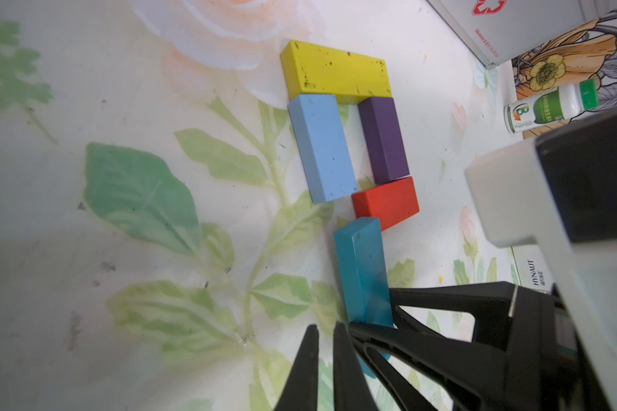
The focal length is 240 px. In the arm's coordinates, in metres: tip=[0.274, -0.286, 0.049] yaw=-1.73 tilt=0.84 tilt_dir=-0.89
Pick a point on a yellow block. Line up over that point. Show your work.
Yellow block: pixel (320, 69)
Going straight down, the gripper lands at: (279, 310)
Offset right in the picture: about 0.020 m
Offset up in the picture: about 0.136 m
Picture right, in the arm's axes = (cos(yaw), sin(yaw)) = (cos(-1.73), sin(-1.73)) = (-0.159, -0.987)
Picture up, in the arm's axes = (-sin(yaw), cos(yaw)) = (0.987, -0.159)
Move = offset right * picture right + offset up * picture up = 0.020 * (-0.159, -0.987) + 0.136 * (0.987, -0.159) = (0.131, -0.041) m
Goal = tip + move = (0.274, -0.286) + (0.131, -0.041) = (0.405, -0.327) m
Length of the move = sqrt(0.131^2 + (-0.041)^2) = 0.137 m
Lined up before moving (within 0.02 m)? 0.137 >= 0.02, so no
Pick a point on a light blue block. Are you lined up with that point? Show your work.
Light blue block: pixel (313, 109)
Going straight down, the gripper lands at: (279, 310)
Offset right in the picture: about 0.014 m
Offset up in the picture: about 0.110 m
Picture right, in the arm's axes = (cos(yaw), sin(yaw)) = (cos(-1.73), sin(-1.73)) = (-0.159, -0.987)
Picture up, in the arm's axes = (-sin(yaw), cos(yaw)) = (0.987, -0.159)
Move = offset right * picture right + offset up * picture up = 0.014 * (-0.159, -0.987) + 0.110 * (0.987, -0.159) = (0.106, -0.031) m
Goal = tip + move = (0.274, -0.286) + (0.106, -0.031) = (0.380, -0.317) m
Length of the move = sqrt(0.106^2 + (-0.031)^2) = 0.110 m
Lined up (within 0.02 m)? 0.110 >= 0.02, so no
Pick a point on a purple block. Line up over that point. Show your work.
Purple block: pixel (376, 109)
Going straight down, the gripper lands at: (279, 310)
Offset right in the picture: about 0.072 m
Offset up in the picture: about 0.127 m
Picture right, in the arm's axes = (cos(yaw), sin(yaw)) = (cos(-1.73), sin(-1.73)) = (-0.159, -0.987)
Picture up, in the arm's axes = (-sin(yaw), cos(yaw)) = (0.987, -0.159)
Move = offset right * picture right + offset up * picture up = 0.072 * (-0.159, -0.987) + 0.127 * (0.987, -0.159) = (0.114, -0.091) m
Goal = tip + move = (0.274, -0.286) + (0.114, -0.091) = (0.388, -0.377) m
Length of the move = sqrt(0.114^2 + (-0.091)^2) = 0.146 m
Lined up before moving (within 0.02 m)? 0.146 >= 0.02, so no
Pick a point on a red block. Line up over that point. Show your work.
Red block: pixel (388, 201)
Going straight down, the gripper lands at: (279, 310)
Offset right in the picture: about 0.081 m
Offset up in the picture: about 0.062 m
Picture right, in the arm's axes = (cos(yaw), sin(yaw)) = (cos(-1.73), sin(-1.73)) = (-0.159, -0.987)
Picture up, in the arm's axes = (-sin(yaw), cos(yaw)) = (0.987, -0.159)
Move = offset right * picture right + offset up * picture up = 0.081 * (-0.159, -0.987) + 0.062 * (0.987, -0.159) = (0.048, -0.090) m
Goal = tip + move = (0.274, -0.286) + (0.048, -0.090) = (0.322, -0.376) m
Length of the move = sqrt(0.048^2 + (-0.090)^2) = 0.102 m
Lined up before moving (within 0.02 m)? 0.102 >= 0.02, so no
